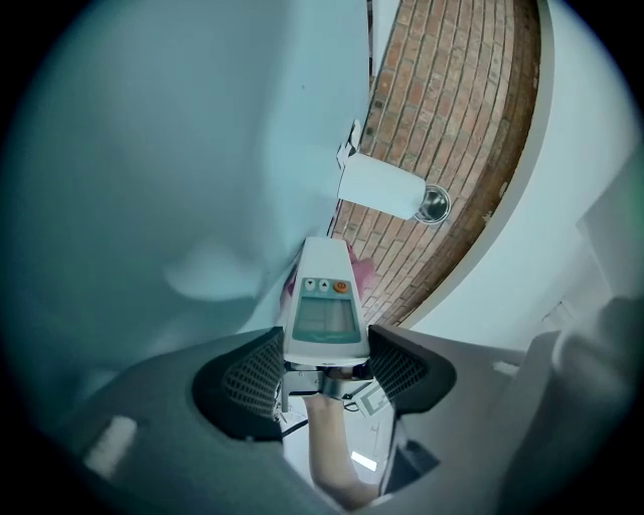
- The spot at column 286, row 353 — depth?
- around 7.5cm
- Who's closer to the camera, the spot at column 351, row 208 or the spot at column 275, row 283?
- the spot at column 275, row 283
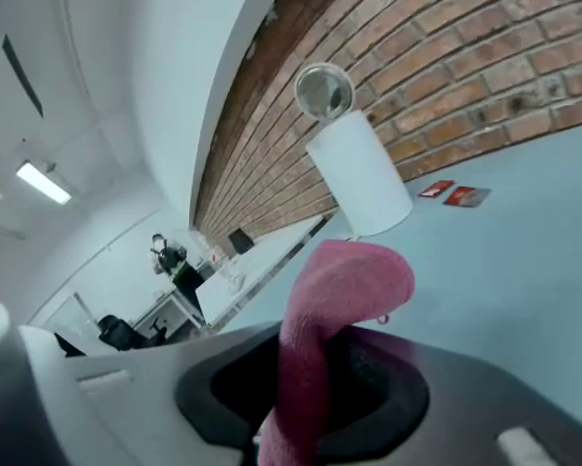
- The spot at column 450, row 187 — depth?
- around 28.4cm
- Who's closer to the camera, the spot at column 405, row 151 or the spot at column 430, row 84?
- the spot at column 430, row 84
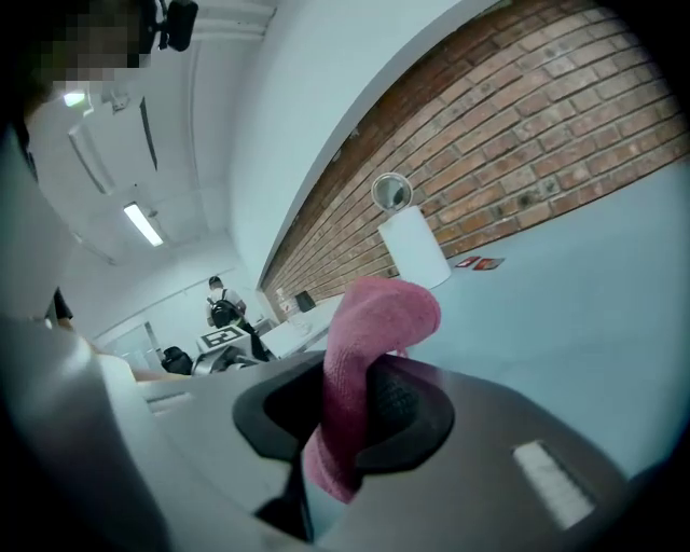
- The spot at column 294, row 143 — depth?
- around 71.2cm
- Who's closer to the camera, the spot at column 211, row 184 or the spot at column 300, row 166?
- the spot at column 300, row 166
